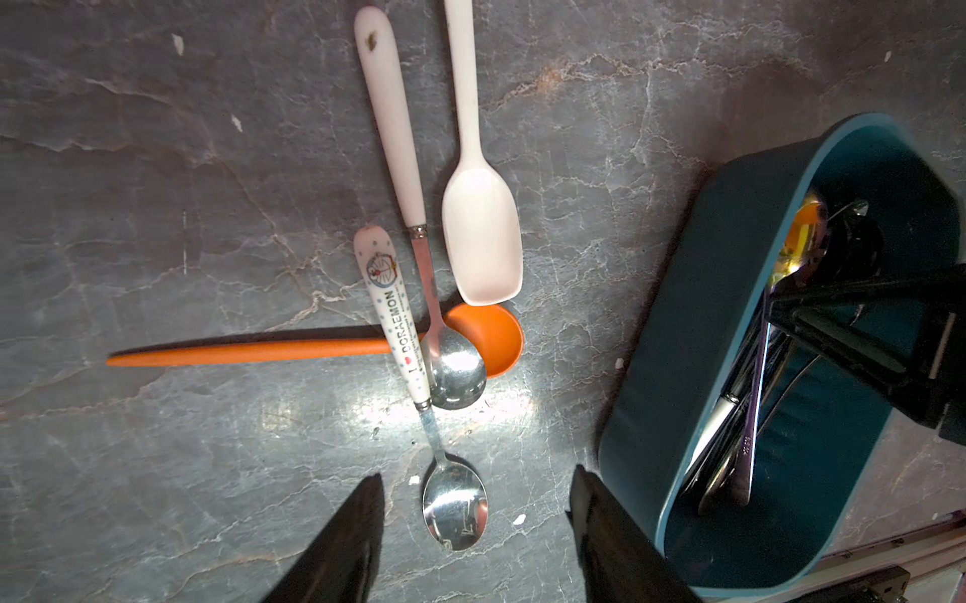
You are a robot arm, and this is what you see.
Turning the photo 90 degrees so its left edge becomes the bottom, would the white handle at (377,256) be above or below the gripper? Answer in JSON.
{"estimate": "below"}
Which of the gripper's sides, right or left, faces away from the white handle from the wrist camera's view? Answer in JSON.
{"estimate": "right"}
